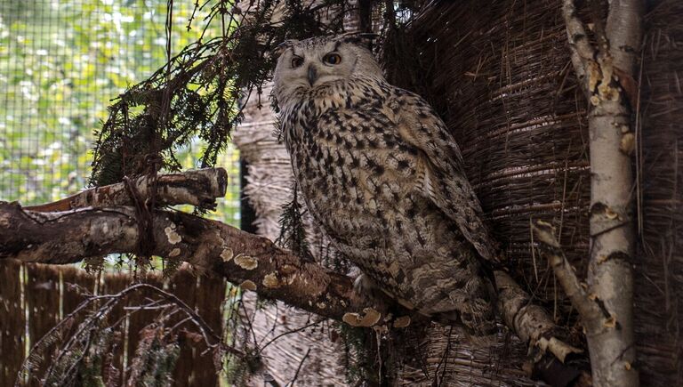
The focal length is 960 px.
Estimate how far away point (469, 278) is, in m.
1.613
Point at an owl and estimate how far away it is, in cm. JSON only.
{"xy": [385, 181], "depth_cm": 162.9}
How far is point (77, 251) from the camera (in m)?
1.472
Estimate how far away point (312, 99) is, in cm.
180.1
